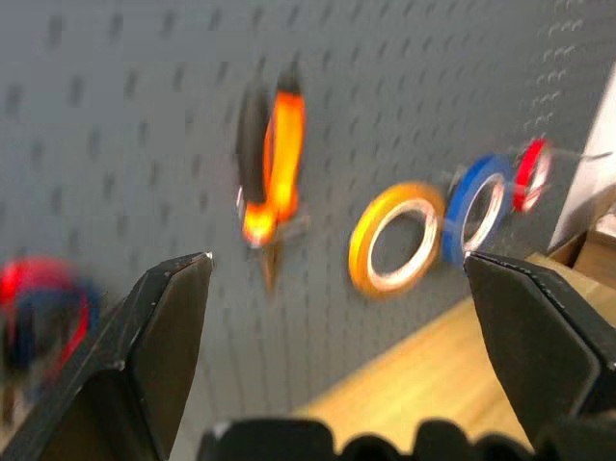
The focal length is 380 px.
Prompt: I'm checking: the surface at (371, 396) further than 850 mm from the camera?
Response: no

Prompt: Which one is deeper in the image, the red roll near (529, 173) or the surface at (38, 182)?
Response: the red roll near (529, 173)

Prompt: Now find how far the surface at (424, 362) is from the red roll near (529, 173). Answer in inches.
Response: 9 in

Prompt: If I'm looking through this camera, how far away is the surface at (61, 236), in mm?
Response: 189 mm

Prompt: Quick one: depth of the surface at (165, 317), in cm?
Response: 7 cm

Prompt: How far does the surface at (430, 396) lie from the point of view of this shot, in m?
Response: 0.40 m

